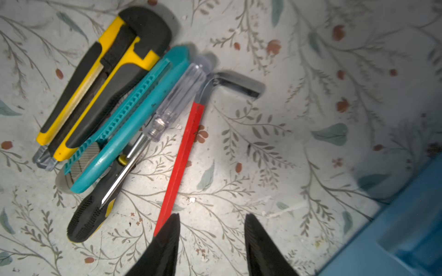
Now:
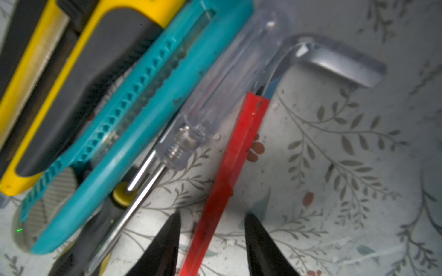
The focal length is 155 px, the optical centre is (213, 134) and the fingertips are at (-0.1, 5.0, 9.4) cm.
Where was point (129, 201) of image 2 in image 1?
[127, 162]
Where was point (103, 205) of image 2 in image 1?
[112, 164]
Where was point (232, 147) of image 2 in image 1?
[187, 133]
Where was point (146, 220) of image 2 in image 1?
[137, 183]
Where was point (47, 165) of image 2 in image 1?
[82, 142]
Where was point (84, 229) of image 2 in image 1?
[100, 181]
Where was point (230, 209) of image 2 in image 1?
[190, 175]
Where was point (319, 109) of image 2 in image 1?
[236, 111]
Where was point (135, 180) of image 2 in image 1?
[131, 152]
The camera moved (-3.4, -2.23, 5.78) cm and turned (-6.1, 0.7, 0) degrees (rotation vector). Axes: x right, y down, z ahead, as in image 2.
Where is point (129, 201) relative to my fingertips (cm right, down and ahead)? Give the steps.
Same point in image 1: (127, 162)
Lens distortion: small
Without the rotation = (127, 162) rotated by (6.1, -0.7, 0) degrees = (126, 145)
Shift in y = 145 - 201 = -56 px
Pixels from centre = 145 - 134 = 11 px
Depth = (focal length × move down - pixels from centre × move ahead) / shift = (155 × (-2.23) - 11 × 5.78) / (-56) = (-345.65 - 63.58) / (-56) = -409.23 / (-56) = 7.3 cm
Right of the camera ≈ -3.9 cm
Down from the camera ≈ 3.0 cm
From the fingertips = (right, down, depth) - fingertips = (-3.9, 3.0, 7.3) - (-0.1, 5.0, 9.4) = (-3.8, -2.0, -2.1) cm
Between the fingers? no
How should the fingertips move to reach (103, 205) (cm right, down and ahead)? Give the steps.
Same point in image 1: (112, 164)
Lens distortion: small
Without the rotation = (112, 164) rotated by (6.1, -0.7, 0) degrees = (111, 147)
Shift in y = 147 - 205 = -58 px
Pixels from centre = 147 - 134 = 13 px
Depth = (focal length × move down - pixels from centre × move ahead) / shift = (155 × (-2.23) - 13 × 5.78) / (-58) = (-345.65 - 75.14) / (-58) = -420.79 / (-58) = 7.3 cm
Right of the camera ≈ -5.1 cm
Down from the camera ≈ 3.1 cm
From the fingertips = (right, down, depth) - fingertips = (-5.1, 3.1, 7.3) - (-0.1, 5.0, 9.4) = (-5.0, -1.9, -2.1) cm
Between the fingers? no
